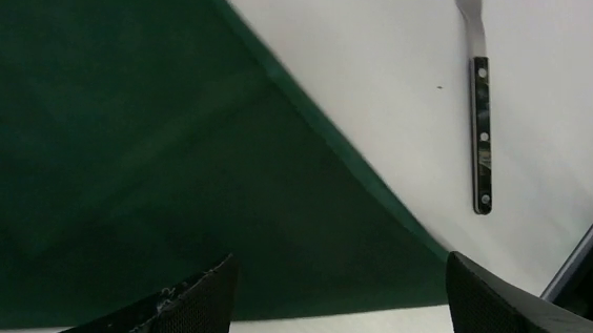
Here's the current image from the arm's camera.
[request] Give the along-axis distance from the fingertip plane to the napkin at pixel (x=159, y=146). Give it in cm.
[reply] For the fingertips to be even with the napkin at pixel (x=159, y=146), the arm must advance 9.6 cm.
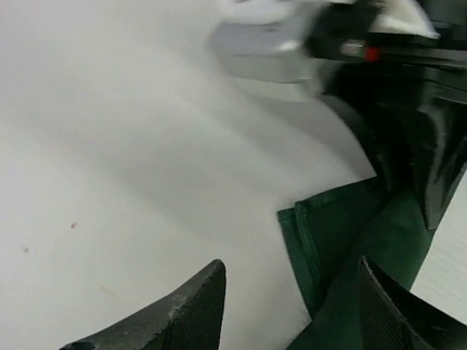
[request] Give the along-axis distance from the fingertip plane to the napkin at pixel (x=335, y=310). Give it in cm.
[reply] For the fingertips to be even with the napkin at pixel (x=335, y=310), the arm must advance 2.6 cm.
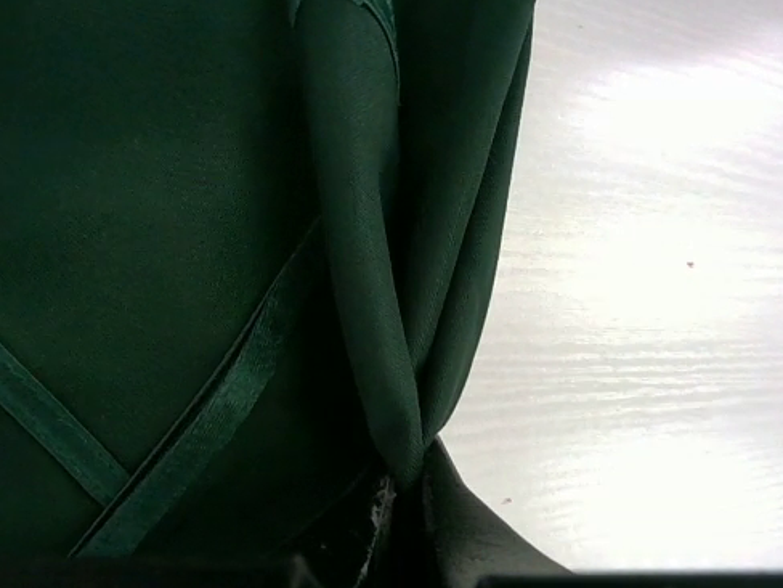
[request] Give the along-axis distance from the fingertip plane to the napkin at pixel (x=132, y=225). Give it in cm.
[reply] For the fingertips to be even with the napkin at pixel (x=132, y=225), the arm must advance 2.5 cm.
